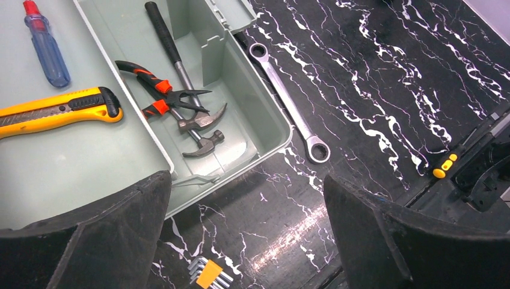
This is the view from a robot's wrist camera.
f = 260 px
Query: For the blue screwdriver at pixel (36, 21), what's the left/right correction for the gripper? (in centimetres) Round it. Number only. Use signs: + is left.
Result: 22
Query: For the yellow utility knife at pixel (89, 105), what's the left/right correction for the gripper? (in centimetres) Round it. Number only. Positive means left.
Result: 15
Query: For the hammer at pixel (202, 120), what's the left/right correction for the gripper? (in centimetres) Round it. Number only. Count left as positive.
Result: 7
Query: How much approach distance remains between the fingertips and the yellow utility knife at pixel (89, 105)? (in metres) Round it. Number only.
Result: 0.11
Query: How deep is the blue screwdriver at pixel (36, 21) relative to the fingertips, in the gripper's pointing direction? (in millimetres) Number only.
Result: 189
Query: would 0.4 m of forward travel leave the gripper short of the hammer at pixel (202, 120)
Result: no
